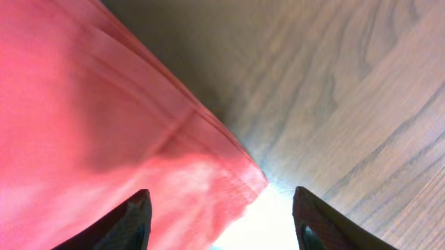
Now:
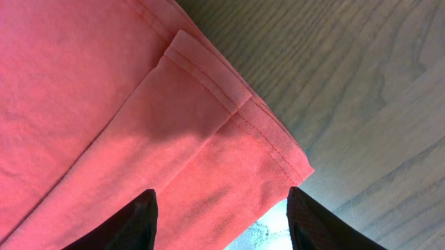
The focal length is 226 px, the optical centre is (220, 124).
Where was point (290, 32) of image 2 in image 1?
[234, 31]
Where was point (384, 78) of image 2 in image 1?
[334, 79]
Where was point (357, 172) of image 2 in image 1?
[313, 179]
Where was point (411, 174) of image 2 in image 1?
[365, 175]
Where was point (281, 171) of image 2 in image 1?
[235, 189]
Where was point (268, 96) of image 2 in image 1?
[216, 104]
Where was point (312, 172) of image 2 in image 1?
[267, 186]
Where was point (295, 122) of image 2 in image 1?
[247, 132]
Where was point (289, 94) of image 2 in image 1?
[238, 102]
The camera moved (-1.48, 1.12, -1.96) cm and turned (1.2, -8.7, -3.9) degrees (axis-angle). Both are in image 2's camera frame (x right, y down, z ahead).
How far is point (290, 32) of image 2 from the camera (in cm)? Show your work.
Match in image 1: (234, 31)
Lens distortion: small
With the camera's turn undone = (234, 31) rotated by (-1.2, 8.7, 3.9) degrees = (275, 37)
Disparity in x = 275 - 290 = -15 px
Pixels from centre = 275 - 220 = 55 px
Depth = (focal length * move right - pixels from centre * move ahead) / disparity = (226 * (-1.48) - 55 * (-1.96)) / (-15) = (-334.48 - (-107.8)) / (-15) = -226.68 / (-15) = 15.1 cm
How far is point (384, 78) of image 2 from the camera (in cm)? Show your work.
Match in image 1: (334, 79)
Lens distortion: small
With the camera's turn undone = (334, 79) rotated by (-1.2, 8.7, 3.9) degrees = (383, 90)
Disparity in y = 90 - 78 = 12 px
Pixels from centre = 90 - 124 = -34 px
Depth = (focal length * move down - pixels from centre * move ahead) / disparity = (226 * 1.12 - (-34) * (-1.96)) / 12 = (253.12 - 66.64) / 12 = 186.48 / 12 = 15.5 cm
